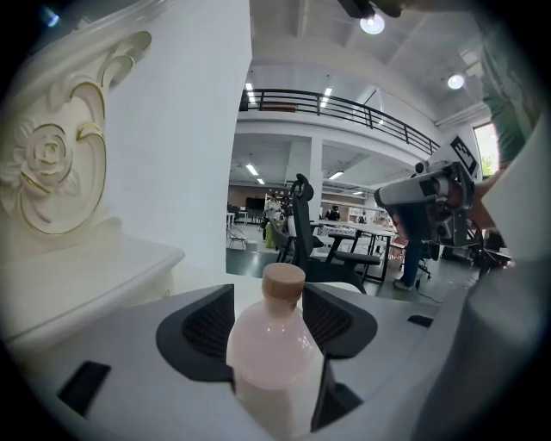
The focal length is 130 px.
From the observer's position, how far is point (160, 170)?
21.0 centimetres

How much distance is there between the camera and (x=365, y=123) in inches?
89.15

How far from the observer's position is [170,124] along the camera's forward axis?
0.20 m

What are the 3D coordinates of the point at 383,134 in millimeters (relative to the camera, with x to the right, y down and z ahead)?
(2347, -1843, 2003)

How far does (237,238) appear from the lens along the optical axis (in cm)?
261.9

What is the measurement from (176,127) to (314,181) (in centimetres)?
231.8

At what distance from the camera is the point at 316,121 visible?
6.693ft

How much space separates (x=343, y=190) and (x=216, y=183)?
483.0cm

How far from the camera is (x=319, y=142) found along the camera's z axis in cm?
216.7

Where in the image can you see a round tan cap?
(283, 282)

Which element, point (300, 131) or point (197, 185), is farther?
point (300, 131)

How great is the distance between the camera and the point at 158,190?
0.21 meters

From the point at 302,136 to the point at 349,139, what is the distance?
0.97 meters

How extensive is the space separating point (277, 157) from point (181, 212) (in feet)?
12.66

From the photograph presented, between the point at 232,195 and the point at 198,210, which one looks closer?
the point at 198,210

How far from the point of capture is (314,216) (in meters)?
2.34

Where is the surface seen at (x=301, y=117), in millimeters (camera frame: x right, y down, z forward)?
(515, -1931, 2043)
